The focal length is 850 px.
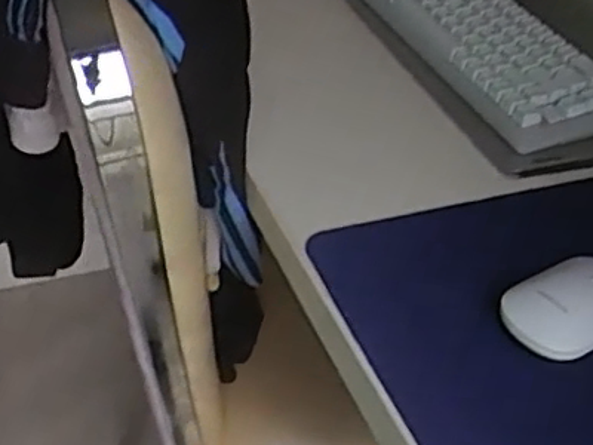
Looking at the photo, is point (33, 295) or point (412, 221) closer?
point (412, 221)

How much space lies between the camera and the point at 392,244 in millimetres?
609

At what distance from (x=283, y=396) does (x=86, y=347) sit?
660 millimetres

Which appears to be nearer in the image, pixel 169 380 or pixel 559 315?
pixel 559 315

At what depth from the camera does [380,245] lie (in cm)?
60.9

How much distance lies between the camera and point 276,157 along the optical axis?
95.7 cm

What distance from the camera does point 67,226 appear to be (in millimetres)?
881

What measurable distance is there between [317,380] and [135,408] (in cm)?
57.7

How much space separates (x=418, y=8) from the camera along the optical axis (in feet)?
2.602

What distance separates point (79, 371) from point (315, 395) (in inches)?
26.69

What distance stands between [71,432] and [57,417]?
42 millimetres

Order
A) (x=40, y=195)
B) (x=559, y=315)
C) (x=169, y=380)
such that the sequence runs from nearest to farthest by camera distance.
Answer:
(x=559, y=315), (x=169, y=380), (x=40, y=195)

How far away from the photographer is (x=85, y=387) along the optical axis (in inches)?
56.74

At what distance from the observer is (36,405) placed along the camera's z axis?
1434mm

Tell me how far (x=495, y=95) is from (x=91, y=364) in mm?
993

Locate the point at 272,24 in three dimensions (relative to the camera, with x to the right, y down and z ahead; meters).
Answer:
(-0.027, -0.217, 0.925)

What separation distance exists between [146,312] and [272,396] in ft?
1.011

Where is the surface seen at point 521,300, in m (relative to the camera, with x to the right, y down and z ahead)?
(0.141, 0.049, 0.532)

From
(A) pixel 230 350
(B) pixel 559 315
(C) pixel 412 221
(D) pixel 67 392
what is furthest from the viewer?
(D) pixel 67 392

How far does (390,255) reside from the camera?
0.604 metres

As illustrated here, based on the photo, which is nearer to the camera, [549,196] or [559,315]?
[559,315]

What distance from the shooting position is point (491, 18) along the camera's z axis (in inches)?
30.53

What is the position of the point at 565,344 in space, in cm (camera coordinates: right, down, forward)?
(16.5, 7.5, 52.0)
